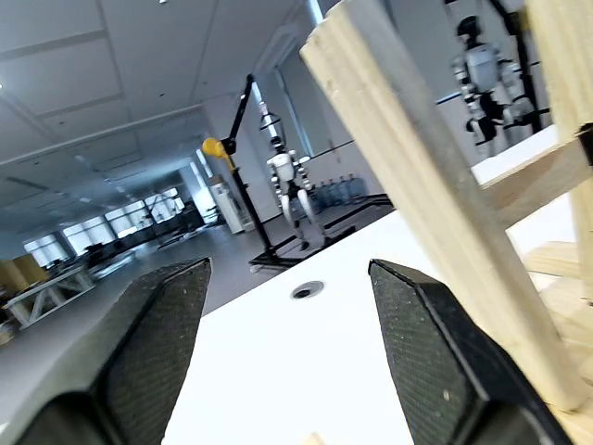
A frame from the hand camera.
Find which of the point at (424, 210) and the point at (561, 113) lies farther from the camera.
The point at (561, 113).
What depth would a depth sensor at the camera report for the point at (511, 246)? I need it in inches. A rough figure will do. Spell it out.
Five inches.
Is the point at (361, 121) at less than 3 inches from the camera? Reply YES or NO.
NO.
